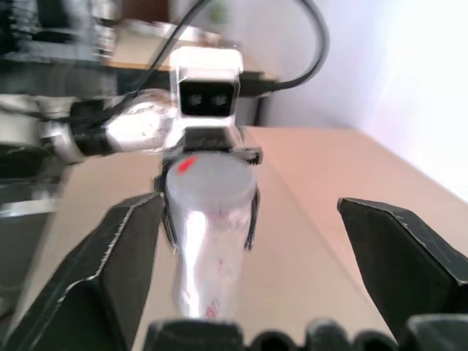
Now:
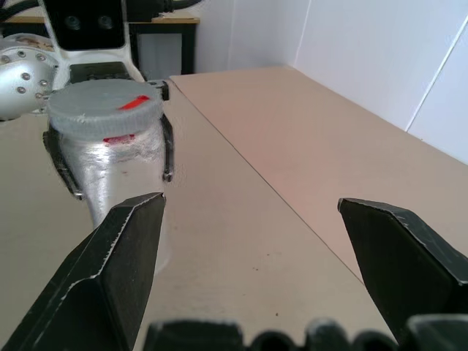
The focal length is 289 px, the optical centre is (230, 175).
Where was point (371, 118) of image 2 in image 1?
[449, 196]
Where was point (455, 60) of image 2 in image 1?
out of view
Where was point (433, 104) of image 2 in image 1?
out of view
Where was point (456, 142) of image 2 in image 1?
out of view
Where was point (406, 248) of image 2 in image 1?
on the gripper
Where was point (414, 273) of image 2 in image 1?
on the gripper
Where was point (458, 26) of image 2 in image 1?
out of view
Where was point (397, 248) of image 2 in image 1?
on the gripper
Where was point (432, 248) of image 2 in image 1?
on the gripper
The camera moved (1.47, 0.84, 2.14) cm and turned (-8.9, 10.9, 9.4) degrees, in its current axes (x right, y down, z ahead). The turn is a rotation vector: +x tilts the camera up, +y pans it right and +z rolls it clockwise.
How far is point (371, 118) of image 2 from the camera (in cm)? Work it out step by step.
Match in image 1: (449, 196)
Lens distortion: small
With the camera's turn undone = (449, 196) rotated by (8.9, -10.9, -9.4) degrees = (371, 123)
Disparity in y = 123 - 118 = 5 px, too small to triangulate
Depth ≈ 69.6 cm
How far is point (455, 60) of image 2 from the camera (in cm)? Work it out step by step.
Match in image 1: out of view, so can't triangulate
Depth ≈ 56.0 cm
